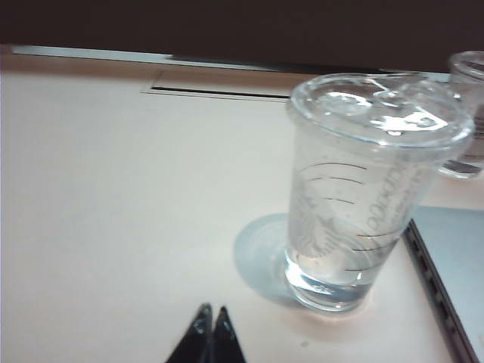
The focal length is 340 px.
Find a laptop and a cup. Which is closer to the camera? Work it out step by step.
Laptop: pixel (444, 237), depth ≈ 29.4 cm
Cup: pixel (376, 134), depth ≈ 16.3 cm
Depths: 16.3 < 29.4
Closer to the camera: cup
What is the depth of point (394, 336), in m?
0.236
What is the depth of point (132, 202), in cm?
33.5
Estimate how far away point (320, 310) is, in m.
0.249
